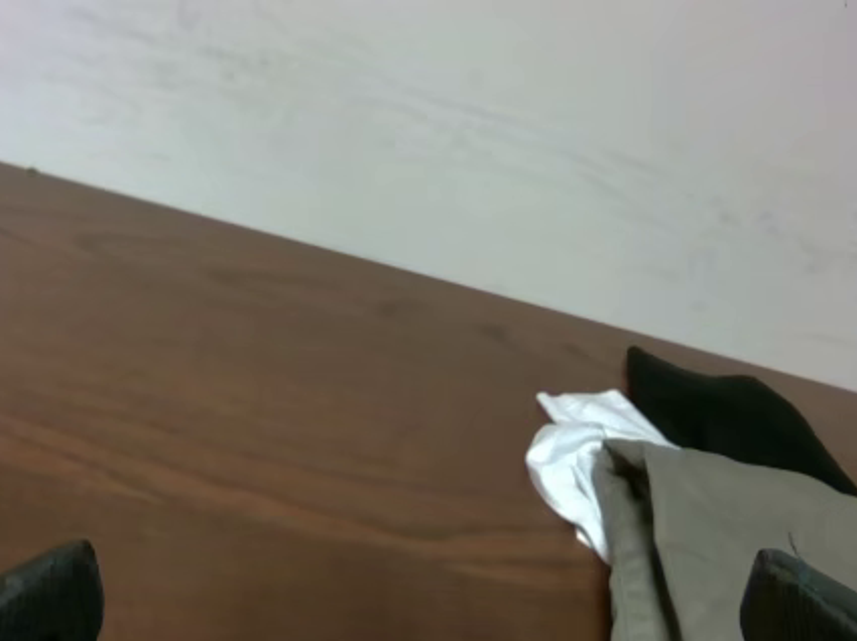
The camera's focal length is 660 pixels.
[request] How far are the pincers' tips from the white cloth at pixel <595, 416> (cm)?
[reply] 39.2
[request] What's the remaining forward stroke to the khaki-grey garment at pixel <735, 510> (cm)?
[reply] 19.6
[request] To get my fingers lined up with the khaki-grey garment at pixel <735, 510>, which way and how far do I move sideways (cm)? Count right as positive.
[reply] 15.7
